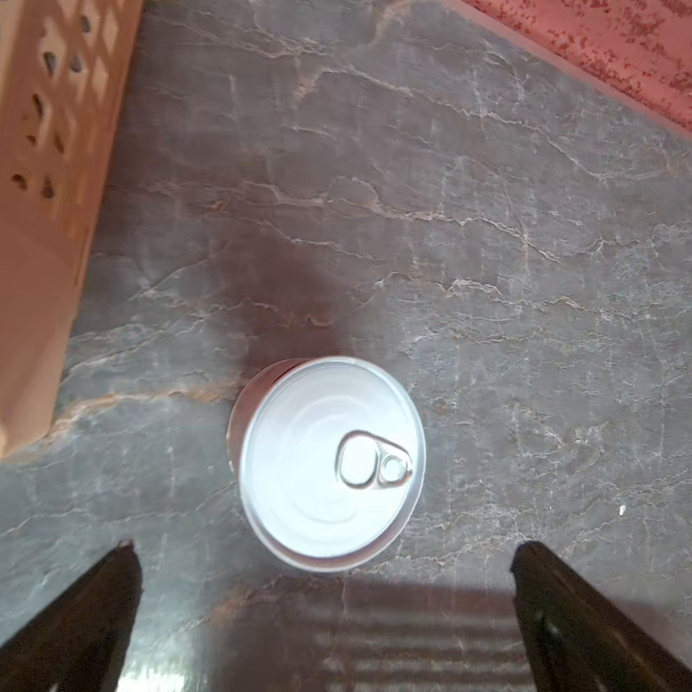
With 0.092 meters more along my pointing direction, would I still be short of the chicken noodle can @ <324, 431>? No
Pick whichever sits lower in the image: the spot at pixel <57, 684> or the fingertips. The spot at pixel <57, 684>
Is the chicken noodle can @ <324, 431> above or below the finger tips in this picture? Above
